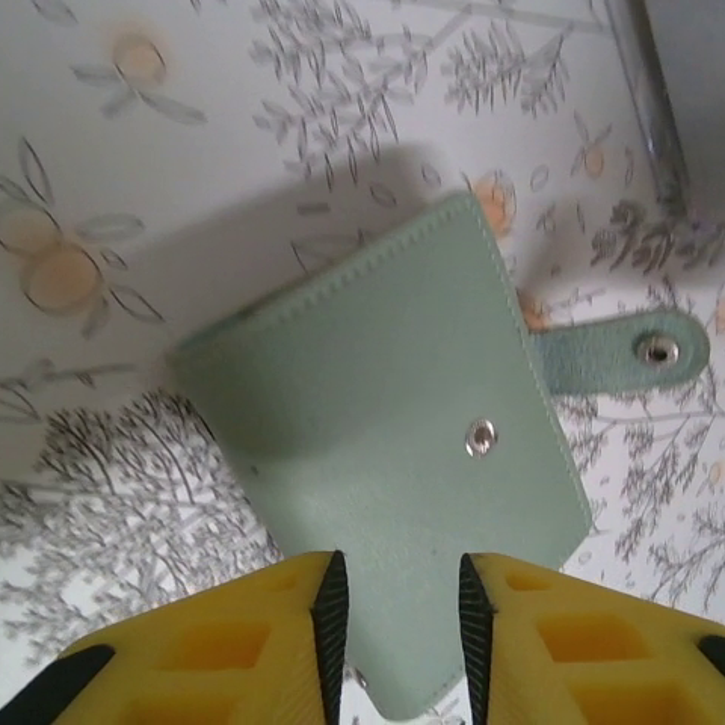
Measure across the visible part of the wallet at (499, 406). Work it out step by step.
Real size ≈ 10.5 cm
Edge pixels: (277, 543), (654, 311)
Size in the image = √((654 − 277)² + (543 − 311)²) = 443 px
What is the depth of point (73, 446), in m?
0.109
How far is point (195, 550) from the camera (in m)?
0.124
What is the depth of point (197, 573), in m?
0.125
